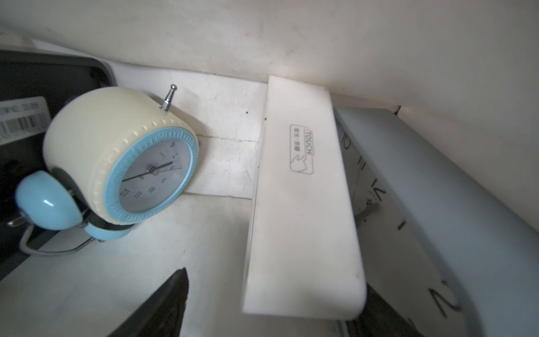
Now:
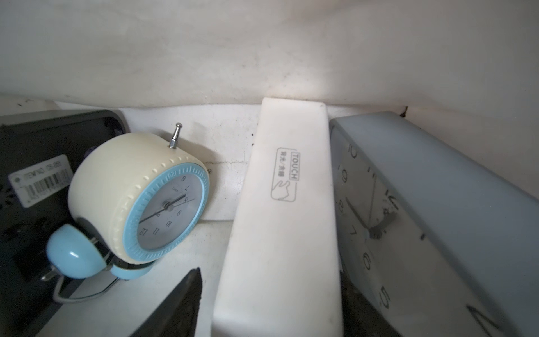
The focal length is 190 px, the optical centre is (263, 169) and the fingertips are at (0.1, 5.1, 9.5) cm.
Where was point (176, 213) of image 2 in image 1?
[161, 180]
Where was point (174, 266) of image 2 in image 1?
[153, 233]
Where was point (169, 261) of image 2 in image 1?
[148, 228]
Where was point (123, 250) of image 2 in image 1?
[103, 206]
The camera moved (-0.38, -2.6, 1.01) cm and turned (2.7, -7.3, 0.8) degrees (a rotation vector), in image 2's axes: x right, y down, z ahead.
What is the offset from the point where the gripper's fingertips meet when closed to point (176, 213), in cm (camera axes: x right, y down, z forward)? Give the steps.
Match in image 1: (161, 180)
Lens distortion: small, but non-square pixels can throw off triangulation
Estimated depth ≈ 15.3 cm
Right of the camera ≈ -7.0 cm
Down from the camera ≈ 3.3 cm
From the fingertips = (right, down, depth) − fingertips = (-7.0, 3.3, 15.3) − (0.1, 5.1, 9.5) = (-7.1, -1.8, 5.8) cm
If I closed now, would that point be between the fingertips? no
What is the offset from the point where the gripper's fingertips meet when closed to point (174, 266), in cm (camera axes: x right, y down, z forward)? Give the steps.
Match in image 1: (153, 233)
Lens distortion: small, but non-square pixels can throw off triangulation
Estimated depth ≈ 16.5 cm
Right of the camera ≈ -7.7 cm
Down from the camera ≈ 7.9 cm
From the fingertips = (right, down, depth) − fingertips = (-7.7, 7.9, 16.5) − (0.1, 5.1, 9.5) = (-7.8, 2.8, 7.0) cm
If I closed now, would that point be between the fingertips? no
